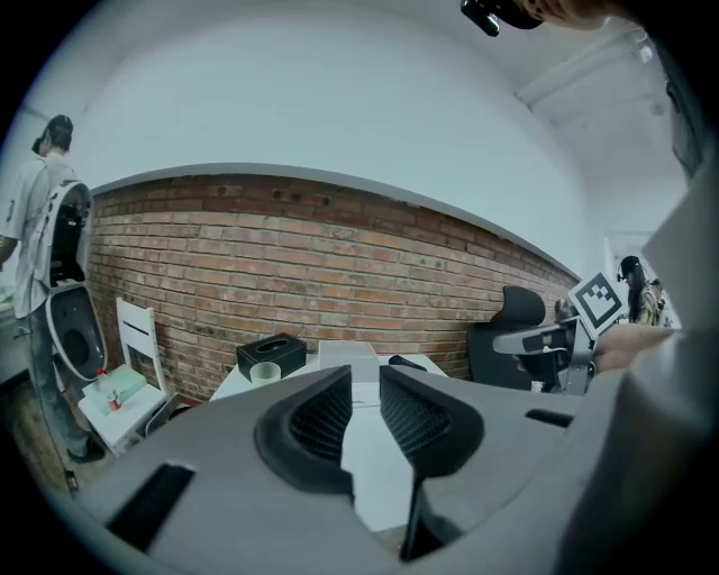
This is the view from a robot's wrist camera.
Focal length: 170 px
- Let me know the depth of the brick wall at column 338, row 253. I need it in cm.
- Maybe 63 centimetres.
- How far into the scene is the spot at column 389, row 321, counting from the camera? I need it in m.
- I'd say 0.71 metres.
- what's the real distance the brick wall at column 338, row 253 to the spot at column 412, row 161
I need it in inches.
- It's about 17 inches.
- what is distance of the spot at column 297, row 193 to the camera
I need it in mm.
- It's 570 millimetres away.
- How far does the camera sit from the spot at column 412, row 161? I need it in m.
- The camera is 0.50 metres from the spot at column 412, row 161.
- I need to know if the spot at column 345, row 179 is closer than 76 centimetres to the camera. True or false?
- true
